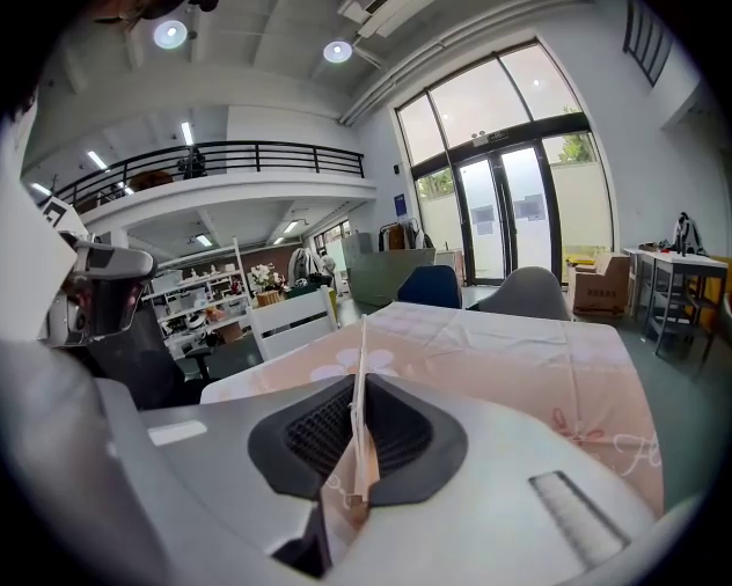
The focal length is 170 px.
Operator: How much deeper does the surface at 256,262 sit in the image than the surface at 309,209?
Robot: The surface at 256,262 is 142 cm farther back.
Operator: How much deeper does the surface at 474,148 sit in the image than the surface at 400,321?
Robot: The surface at 474,148 is 178 cm farther back.
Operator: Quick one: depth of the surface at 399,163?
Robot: It's roughly 334 cm from the lens.
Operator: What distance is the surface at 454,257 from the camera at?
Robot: 296 cm, roughly.
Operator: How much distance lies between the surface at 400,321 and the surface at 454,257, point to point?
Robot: ~295 cm
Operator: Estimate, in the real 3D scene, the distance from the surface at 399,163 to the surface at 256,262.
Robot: They're about 595 cm apart.
